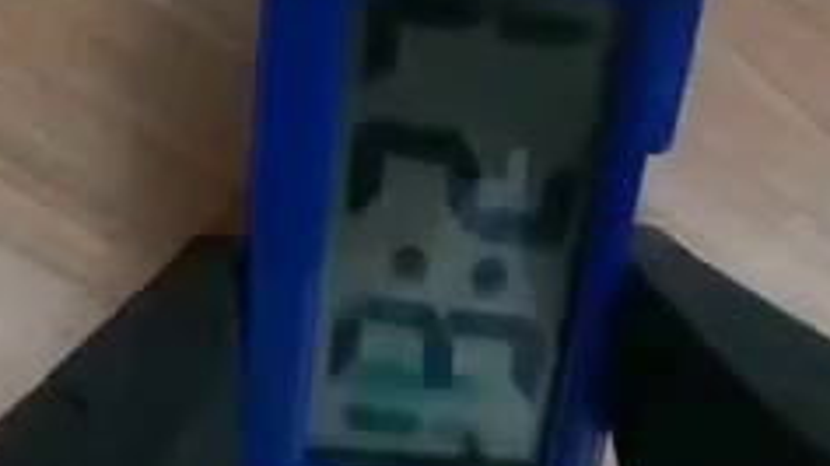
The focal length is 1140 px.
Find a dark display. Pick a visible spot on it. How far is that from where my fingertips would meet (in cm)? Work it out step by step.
Where the fingertips would meet: pixel (446, 272), depth ≈ 10.9 cm
Dark display: pixel (460, 240), depth ≈ 9.5 cm
Ahead = object depth − fingertip depth = 9.5 − 10.9 = -1.4 cm
Right of the fingertips ≈ 0.0 cm
Down from the fingertips ≈ -0.5 cm
Straight-line distance = √(ahead² + right² + down²) = √((-1.4)² + 0.0² + (-0.5)²) = 1.5 cm
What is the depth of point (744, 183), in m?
0.109
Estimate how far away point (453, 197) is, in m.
0.093
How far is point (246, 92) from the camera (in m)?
0.104
